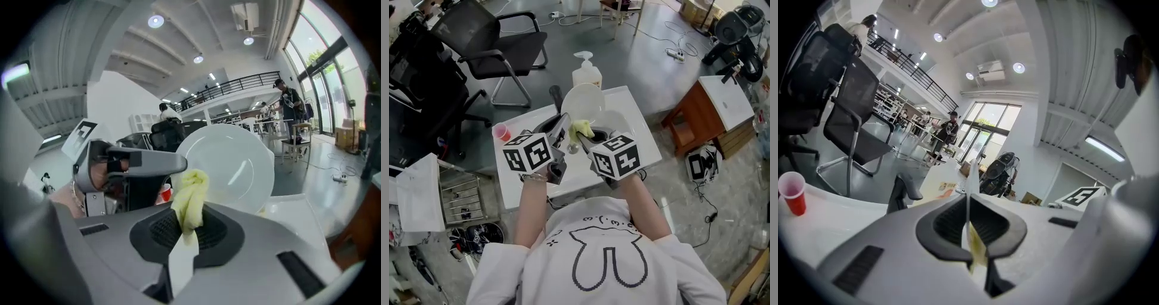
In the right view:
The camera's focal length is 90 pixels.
distance from camera to the surface at <942, 142>? Measure in m.
about 2.05 m
Tell me how far into the scene the surface at <913, 168> sits, measured from the camera. Measure in m.
about 1.57 m
Tell me the distance from the viewpoint to the plate located at <968, 185>. Measure in m.
about 0.11 m
checking depth order, the surface at <998, 109> or the surface at <1020, 95> nearer the camera?
the surface at <1020, 95>
